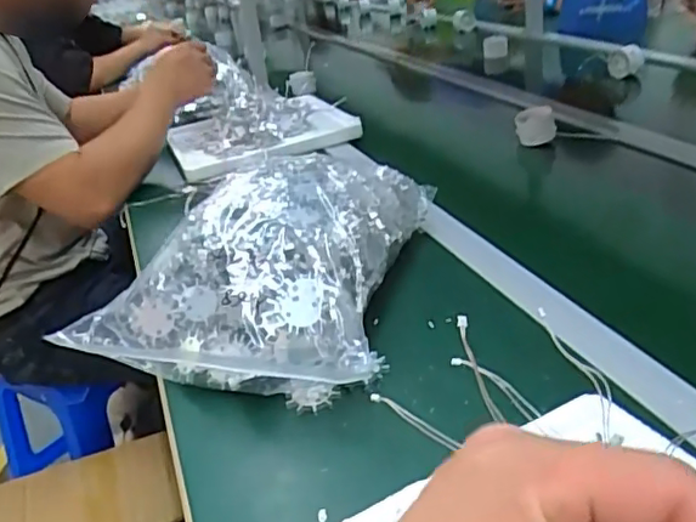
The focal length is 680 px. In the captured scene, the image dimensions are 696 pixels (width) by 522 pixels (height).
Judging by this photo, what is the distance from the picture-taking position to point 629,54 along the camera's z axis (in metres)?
1.246

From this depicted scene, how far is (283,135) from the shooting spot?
105.7cm

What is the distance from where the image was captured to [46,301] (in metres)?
1.042

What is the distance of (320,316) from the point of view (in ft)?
1.668

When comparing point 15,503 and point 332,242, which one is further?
point 15,503

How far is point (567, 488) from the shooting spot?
165 millimetres

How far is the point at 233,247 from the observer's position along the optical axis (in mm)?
558

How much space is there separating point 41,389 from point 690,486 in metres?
1.144

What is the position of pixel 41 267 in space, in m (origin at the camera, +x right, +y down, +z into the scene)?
(-0.467, 0.010, 1.034)

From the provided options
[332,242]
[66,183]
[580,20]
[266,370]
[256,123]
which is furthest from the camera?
[580,20]

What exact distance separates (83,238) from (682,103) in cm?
126.1

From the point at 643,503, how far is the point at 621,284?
6.531 feet

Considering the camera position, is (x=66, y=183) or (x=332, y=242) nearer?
(x=332, y=242)

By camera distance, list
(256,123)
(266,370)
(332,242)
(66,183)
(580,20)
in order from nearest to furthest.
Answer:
1. (266,370)
2. (332,242)
3. (66,183)
4. (256,123)
5. (580,20)

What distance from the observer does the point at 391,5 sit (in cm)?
255.2

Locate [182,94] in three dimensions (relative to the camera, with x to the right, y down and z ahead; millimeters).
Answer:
(-266, -269, 1093)

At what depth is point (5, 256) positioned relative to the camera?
1007 mm

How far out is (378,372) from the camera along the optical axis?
0.515 meters

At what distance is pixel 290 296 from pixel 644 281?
1700 mm

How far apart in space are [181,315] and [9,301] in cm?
58.9

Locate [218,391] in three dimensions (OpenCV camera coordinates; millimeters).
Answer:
(-100, 100, 523)

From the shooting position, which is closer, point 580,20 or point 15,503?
point 15,503

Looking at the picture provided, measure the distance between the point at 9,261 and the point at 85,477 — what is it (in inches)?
13.31
